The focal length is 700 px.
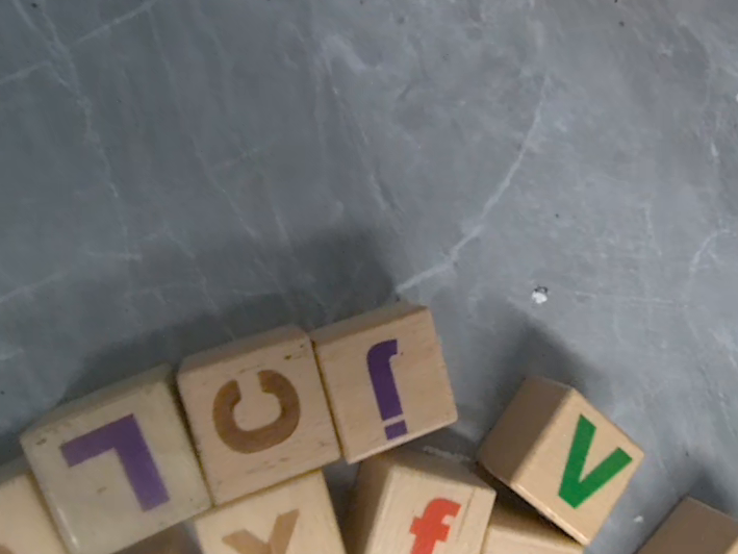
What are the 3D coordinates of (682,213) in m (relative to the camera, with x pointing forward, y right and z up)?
(0.213, 0.101, 0.019)

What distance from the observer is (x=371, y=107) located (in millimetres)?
194

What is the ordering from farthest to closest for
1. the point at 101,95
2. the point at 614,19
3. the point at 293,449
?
the point at 614,19 > the point at 101,95 > the point at 293,449

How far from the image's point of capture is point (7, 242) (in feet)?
0.59

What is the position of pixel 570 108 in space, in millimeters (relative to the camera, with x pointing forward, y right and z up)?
(205, 61, 47)

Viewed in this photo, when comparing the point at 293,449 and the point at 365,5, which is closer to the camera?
the point at 293,449

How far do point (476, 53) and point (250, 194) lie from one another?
0.07m

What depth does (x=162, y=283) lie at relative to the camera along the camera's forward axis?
0.608ft

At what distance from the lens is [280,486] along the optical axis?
0.16 metres

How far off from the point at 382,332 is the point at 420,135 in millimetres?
59

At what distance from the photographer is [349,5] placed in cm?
19.3

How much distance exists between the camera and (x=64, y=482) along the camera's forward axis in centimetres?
15.4

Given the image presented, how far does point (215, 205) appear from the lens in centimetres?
18.7

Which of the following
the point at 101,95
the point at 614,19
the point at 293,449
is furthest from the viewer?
the point at 614,19

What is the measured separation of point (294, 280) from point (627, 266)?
0.10 m

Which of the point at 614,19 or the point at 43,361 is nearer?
the point at 43,361

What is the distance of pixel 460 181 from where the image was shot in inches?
7.83

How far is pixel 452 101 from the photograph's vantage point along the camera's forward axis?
19.8 centimetres

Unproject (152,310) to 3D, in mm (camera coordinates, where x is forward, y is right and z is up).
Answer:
(185, -52, -8)

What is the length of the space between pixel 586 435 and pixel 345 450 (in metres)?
0.06

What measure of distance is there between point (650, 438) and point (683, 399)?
0.055 feet

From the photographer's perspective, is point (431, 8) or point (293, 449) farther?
point (431, 8)
